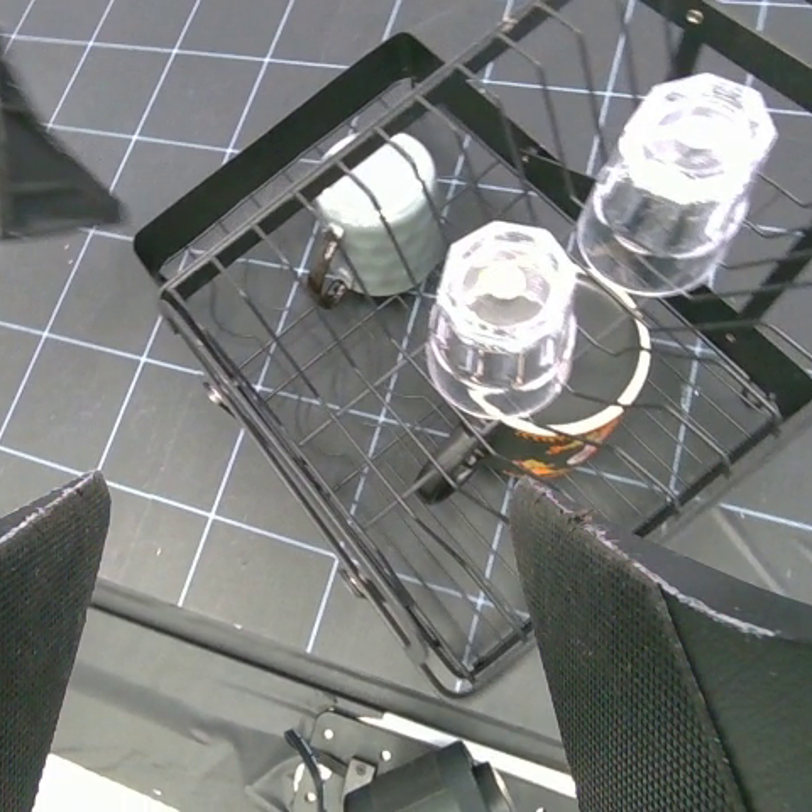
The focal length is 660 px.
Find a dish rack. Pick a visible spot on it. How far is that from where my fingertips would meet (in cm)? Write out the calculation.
Where the fingertips would meet: at (306, 485), depth ≈ 14.9 cm
Dish rack: at (313, 362), depth ≈ 53.3 cm
Ahead = object depth - fingertip depth = 53.3 - 14.9 = 38.4 cm
Right of the fingertips ≈ -0.1 cm
Down from the fingertips ≈ -5.2 cm
Straight-line distance = √(ahead² + right² + down²) = √(38.4² + (-0.1)² + (-5.2)²) = 38.8 cm
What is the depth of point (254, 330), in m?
0.553
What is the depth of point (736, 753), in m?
0.069
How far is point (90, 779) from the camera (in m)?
0.466
